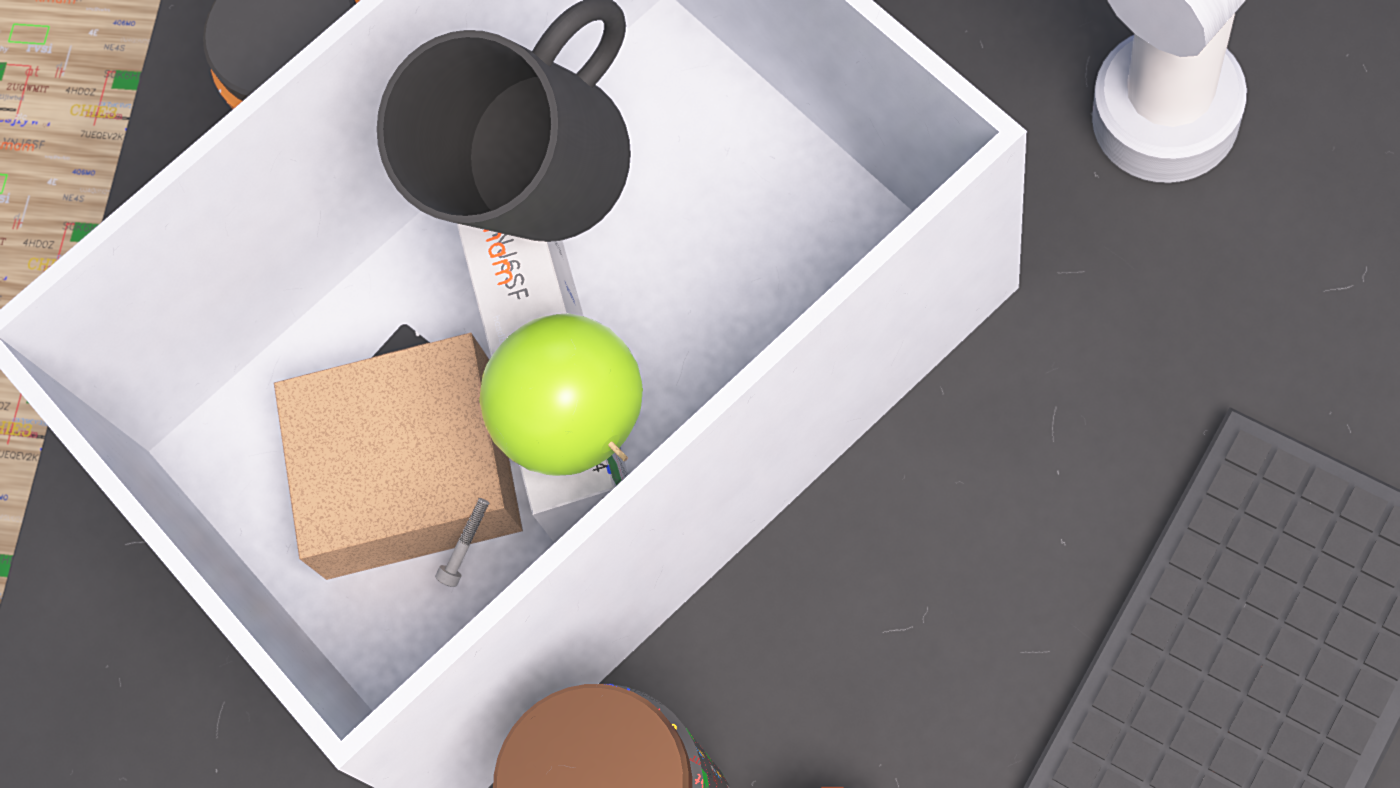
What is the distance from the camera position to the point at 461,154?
90.2cm

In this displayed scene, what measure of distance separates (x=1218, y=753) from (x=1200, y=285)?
0.762 ft

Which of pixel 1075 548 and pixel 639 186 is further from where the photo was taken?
pixel 639 186

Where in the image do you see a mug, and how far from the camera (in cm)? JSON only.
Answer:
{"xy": [498, 130], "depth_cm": 91.1}

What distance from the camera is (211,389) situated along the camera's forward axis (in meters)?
1.002

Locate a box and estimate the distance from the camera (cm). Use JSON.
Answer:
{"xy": [392, 458], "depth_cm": 93.4}

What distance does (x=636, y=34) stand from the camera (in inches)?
41.09

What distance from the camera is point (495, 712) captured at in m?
0.850

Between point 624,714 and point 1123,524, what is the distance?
0.281 meters

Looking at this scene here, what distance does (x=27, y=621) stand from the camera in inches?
38.64

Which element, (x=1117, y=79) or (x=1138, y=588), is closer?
(x=1138, y=588)

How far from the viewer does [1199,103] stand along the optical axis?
36.74 inches

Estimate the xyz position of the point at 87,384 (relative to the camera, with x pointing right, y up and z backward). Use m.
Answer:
(-0.289, 0.004, -0.920)

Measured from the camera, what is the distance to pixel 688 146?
1.017 metres

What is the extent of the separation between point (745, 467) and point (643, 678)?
0.133 metres

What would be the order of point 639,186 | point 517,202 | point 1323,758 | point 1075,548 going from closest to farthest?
point 517,202, point 1323,758, point 1075,548, point 639,186

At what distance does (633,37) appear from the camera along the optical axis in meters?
1.043

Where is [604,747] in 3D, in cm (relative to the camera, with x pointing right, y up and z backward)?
(-3.8, -14.0, -77.4)

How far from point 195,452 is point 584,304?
0.698 feet
